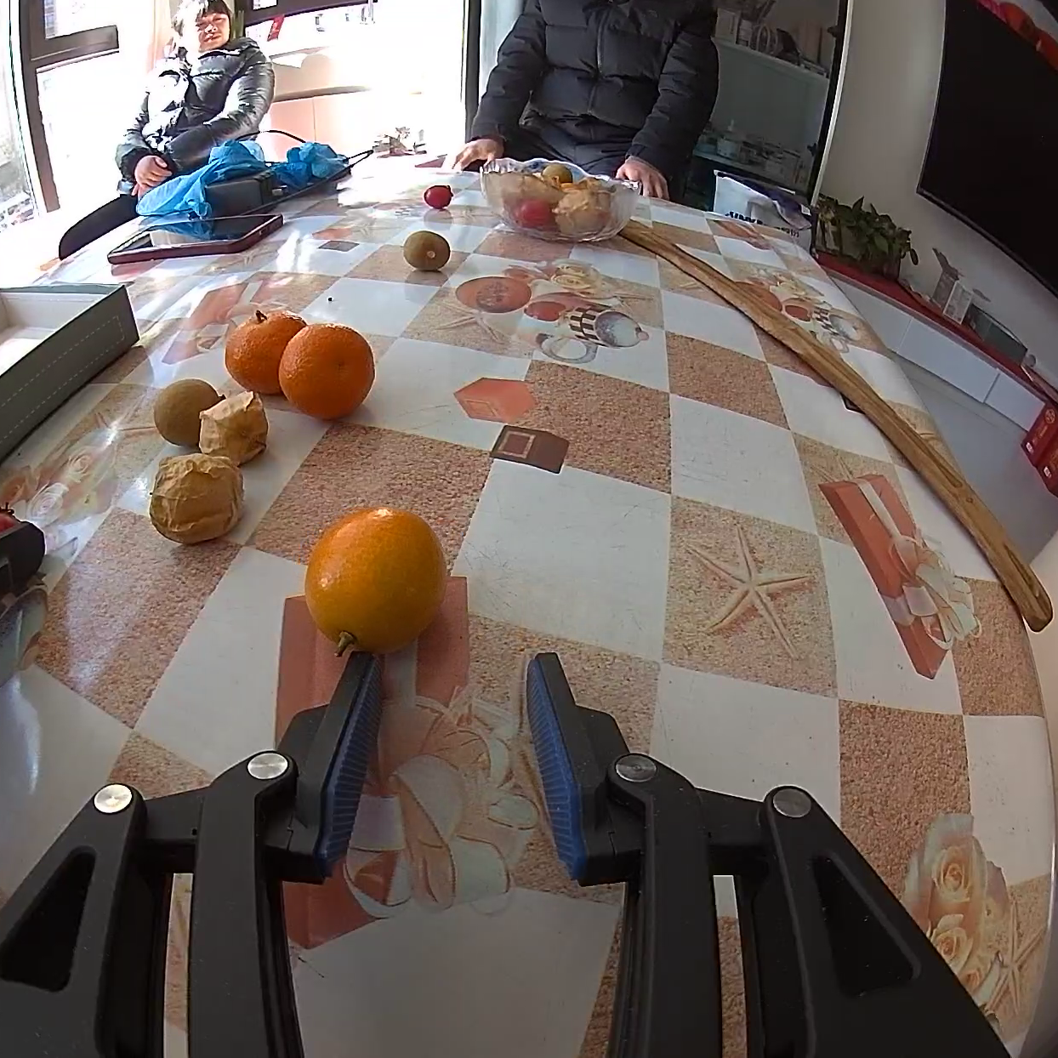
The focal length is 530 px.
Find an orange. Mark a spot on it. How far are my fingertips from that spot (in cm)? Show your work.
Where the fingertips would meet: pixel (460, 679), depth ≈ 12.9 cm
Orange: pixel (376, 578), depth ≈ 11.2 cm
Forward = object depth - fingertip depth = 11.2 - 12.9 = -1.7 cm
Right of the fingertips ≈ -1.8 cm
Down from the fingertips ≈ -2.7 cm
Straight-line distance = sqrt(forward^2 + right^2 + down^2) = sqrt((-1.7)^2 + (-1.8)^2 + (-2.7)^2) = 3.7 cm
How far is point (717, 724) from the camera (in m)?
0.12
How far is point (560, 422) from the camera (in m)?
0.19
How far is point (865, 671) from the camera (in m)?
0.13
